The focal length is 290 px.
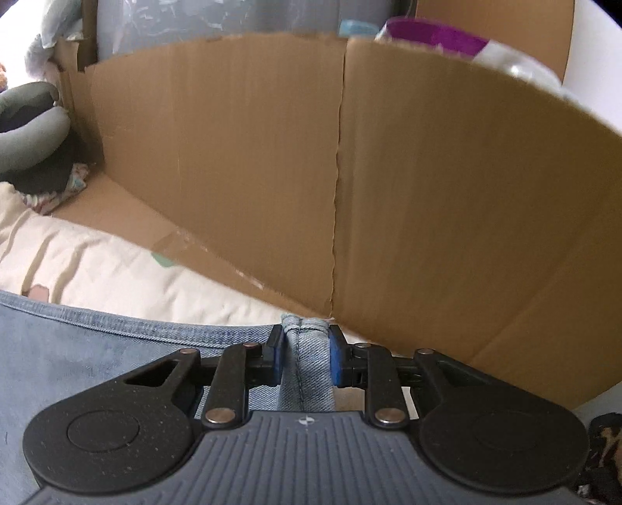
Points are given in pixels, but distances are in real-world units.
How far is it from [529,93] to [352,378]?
0.398 feet

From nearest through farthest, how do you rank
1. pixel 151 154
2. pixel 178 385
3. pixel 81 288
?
pixel 178 385, pixel 81 288, pixel 151 154

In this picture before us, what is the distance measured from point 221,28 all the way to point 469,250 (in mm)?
294

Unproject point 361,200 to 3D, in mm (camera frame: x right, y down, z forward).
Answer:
(29, -36, 158)

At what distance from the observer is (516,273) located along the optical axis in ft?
0.397

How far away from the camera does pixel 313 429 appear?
0.174ft

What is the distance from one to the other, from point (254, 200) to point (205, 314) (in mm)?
101

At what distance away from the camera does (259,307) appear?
22.8 centimetres

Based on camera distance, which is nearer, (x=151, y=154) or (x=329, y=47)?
(x=329, y=47)

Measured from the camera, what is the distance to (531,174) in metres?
0.089

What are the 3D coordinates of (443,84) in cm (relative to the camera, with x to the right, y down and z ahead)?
(5.2, -7.0, 8.7)

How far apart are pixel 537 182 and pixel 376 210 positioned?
88 mm

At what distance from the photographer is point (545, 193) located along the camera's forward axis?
89 mm

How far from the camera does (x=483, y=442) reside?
4.3 cm

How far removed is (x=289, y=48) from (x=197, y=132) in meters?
0.124

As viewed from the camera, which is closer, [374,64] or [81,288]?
[374,64]

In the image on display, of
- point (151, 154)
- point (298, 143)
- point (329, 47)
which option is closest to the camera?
point (329, 47)

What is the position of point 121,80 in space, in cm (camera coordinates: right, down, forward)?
(-24.9, -24.3, 26.2)

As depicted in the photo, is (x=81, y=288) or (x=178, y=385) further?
(x=81, y=288)

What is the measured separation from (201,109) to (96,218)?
0.256 meters

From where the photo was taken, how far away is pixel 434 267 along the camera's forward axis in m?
0.153

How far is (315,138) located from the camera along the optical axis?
0.162 metres

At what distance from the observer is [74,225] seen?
281 mm
